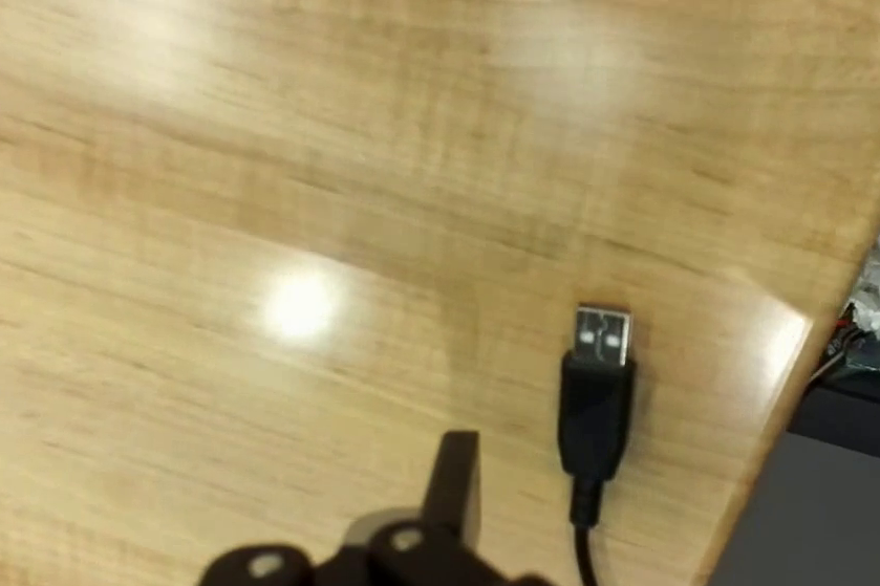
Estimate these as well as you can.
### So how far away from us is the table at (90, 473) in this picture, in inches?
9 in.

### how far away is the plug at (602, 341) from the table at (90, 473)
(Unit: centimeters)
16 cm.

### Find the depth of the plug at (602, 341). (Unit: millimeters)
172 mm.

